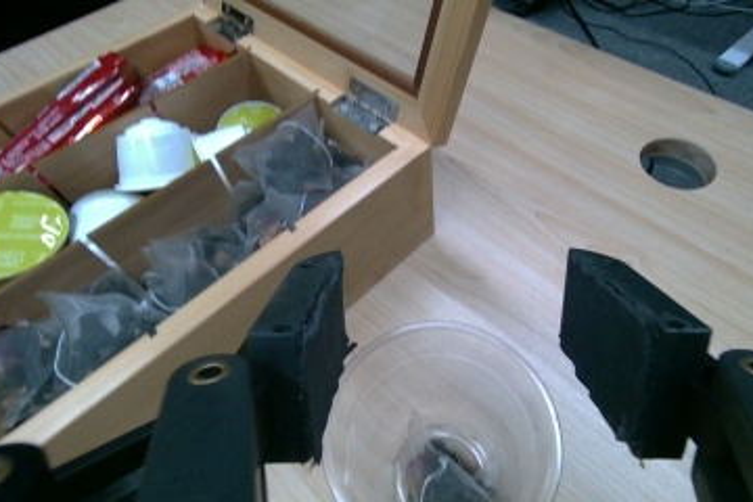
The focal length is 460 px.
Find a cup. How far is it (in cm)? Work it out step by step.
Location: (155, 153)
Opposite edges: (118, 154), (193, 154)
Apparent size = 193 − 118 = 75 px
Real size ≈ 3.9 cm
Distance from the camera = focal length × real size / apparent size = 460 × 3.9 / 75 = 23.9 cm
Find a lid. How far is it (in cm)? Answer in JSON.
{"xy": [388, 47], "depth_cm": 23.9}
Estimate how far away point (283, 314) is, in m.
0.075
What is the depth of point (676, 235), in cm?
27.8
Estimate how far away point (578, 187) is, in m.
0.305
